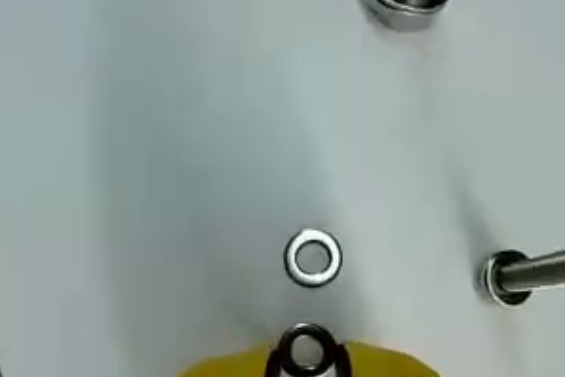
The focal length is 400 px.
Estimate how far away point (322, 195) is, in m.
0.139
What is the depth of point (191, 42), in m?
0.161
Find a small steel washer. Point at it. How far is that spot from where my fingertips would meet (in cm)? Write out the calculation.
Where the fingertips would meet: at (327, 334), depth ≈ 12.8 cm
Small steel washer: at (311, 237), depth ≈ 13.4 cm
Forward = object depth − fingertip depth = 13.4 − 12.8 = 0.6 cm
Right of the fingertips ≈ -0.5 cm
Down from the fingertips ≈ -3.3 cm
Straight-line distance = √(forward² + right² + down²) = √(0.6² + (-0.5)² + (-3.3)²) = 3.4 cm
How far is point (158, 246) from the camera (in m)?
0.135
